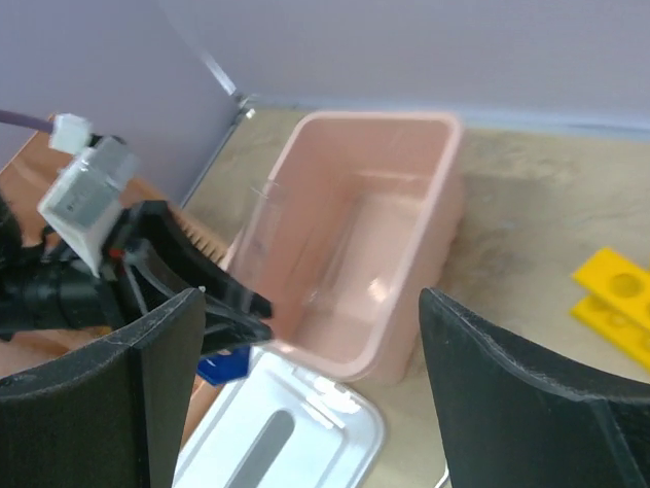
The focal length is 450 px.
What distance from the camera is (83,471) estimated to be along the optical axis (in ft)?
0.232

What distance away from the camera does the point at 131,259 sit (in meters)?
0.265

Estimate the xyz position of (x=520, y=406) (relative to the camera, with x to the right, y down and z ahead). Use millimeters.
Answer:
(34, 28, 77)

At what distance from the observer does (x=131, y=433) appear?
89mm

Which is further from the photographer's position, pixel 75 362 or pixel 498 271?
pixel 498 271

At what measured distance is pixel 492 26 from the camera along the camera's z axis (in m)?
0.505

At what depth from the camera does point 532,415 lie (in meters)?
0.072

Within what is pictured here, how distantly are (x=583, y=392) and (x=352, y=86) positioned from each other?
2.344 ft

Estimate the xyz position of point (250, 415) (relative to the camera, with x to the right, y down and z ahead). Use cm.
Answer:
(-9.2, 21.1, 54.3)

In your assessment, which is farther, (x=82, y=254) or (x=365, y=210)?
(x=365, y=210)

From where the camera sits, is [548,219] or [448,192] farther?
[548,219]

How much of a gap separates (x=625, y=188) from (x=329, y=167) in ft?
1.133

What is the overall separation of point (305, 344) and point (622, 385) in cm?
51.0

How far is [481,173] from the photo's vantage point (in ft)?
1.910

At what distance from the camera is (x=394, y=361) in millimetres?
466

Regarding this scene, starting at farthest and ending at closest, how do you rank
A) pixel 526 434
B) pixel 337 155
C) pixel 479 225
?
pixel 337 155, pixel 479 225, pixel 526 434

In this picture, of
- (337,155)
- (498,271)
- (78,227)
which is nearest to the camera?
(78,227)

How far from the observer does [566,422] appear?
0.206ft

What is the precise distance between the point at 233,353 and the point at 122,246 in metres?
0.124

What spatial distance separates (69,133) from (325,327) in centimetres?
38.5

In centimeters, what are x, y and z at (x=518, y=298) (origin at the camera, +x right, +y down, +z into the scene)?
(20.9, 5.8, 48.4)

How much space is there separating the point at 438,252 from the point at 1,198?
1.322 feet

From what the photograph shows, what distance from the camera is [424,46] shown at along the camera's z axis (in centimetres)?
57.8
